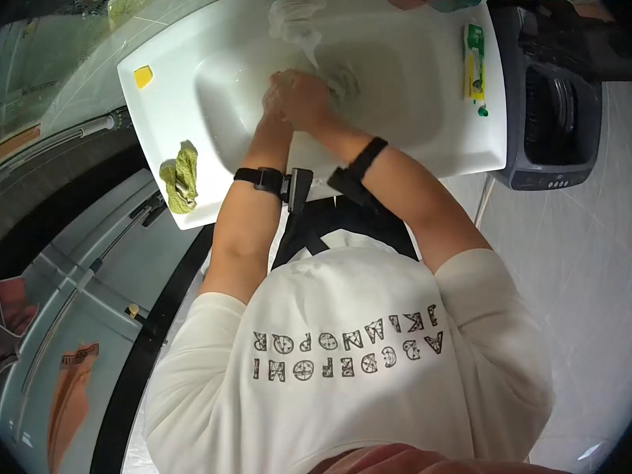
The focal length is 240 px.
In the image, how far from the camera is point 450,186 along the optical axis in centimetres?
137.4

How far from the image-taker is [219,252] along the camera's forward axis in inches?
12.51

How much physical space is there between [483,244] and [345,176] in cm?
23.8

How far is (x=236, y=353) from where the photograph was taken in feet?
0.635

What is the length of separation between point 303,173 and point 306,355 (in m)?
0.262

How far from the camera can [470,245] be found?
24.8 centimetres

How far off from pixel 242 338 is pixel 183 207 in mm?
389

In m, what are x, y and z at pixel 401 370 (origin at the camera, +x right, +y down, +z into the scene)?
(0.073, 0.114, 0.176)

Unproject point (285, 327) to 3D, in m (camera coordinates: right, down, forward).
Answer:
(-0.030, 0.091, 0.231)

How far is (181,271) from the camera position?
883mm

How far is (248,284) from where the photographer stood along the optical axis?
0.295 m

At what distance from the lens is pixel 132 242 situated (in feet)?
3.008

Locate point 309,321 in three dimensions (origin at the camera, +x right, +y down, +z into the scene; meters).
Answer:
(-0.006, 0.085, 0.237)

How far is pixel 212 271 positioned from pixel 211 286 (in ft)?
0.076

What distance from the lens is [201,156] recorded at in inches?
18.65

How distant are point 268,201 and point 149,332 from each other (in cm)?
63.2

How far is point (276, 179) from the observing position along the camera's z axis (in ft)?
1.179
